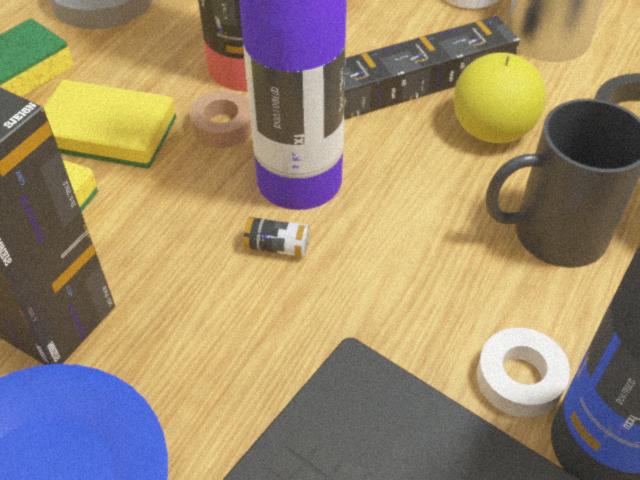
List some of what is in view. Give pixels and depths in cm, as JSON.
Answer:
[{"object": "battery", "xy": [276, 236], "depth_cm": 63.5}]

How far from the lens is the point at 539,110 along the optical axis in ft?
2.276

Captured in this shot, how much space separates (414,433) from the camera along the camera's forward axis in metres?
0.540

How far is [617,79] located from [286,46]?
14.40 inches

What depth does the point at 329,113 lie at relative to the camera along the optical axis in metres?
0.611

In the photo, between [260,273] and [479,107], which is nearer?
[260,273]

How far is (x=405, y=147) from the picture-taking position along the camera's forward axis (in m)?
0.730

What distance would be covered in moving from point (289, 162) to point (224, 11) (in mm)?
171

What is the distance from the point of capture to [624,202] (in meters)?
0.594

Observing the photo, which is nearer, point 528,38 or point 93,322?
point 93,322

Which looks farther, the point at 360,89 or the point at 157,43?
the point at 157,43

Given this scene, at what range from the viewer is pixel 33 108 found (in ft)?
1.507

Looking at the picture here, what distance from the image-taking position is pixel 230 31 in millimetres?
726

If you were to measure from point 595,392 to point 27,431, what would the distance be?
37.6cm

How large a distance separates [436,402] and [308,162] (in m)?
0.215

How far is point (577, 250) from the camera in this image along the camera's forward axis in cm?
62.5

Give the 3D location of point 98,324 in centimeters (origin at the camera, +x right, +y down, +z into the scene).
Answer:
(-16.9, 6.5, 60.9)

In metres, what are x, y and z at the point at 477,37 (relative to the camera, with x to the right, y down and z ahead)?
(0.152, -0.196, 0.770)
